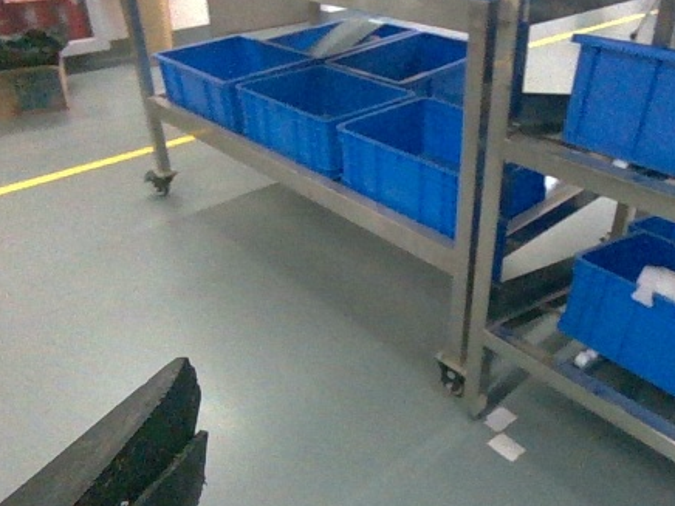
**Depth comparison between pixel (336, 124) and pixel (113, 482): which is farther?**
Pixel (336, 124)

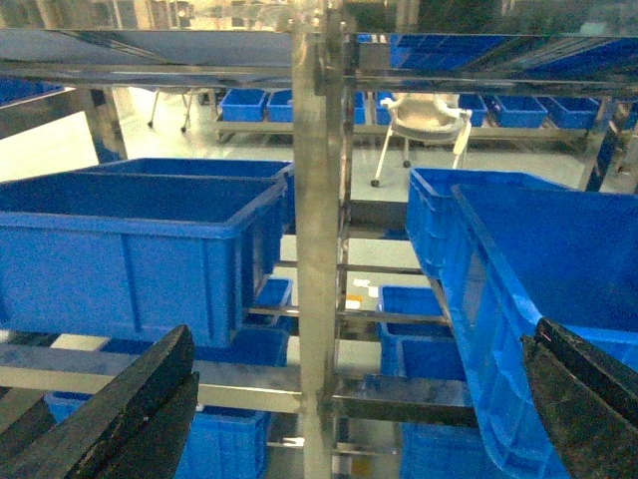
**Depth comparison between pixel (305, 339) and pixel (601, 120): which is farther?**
Pixel (601, 120)

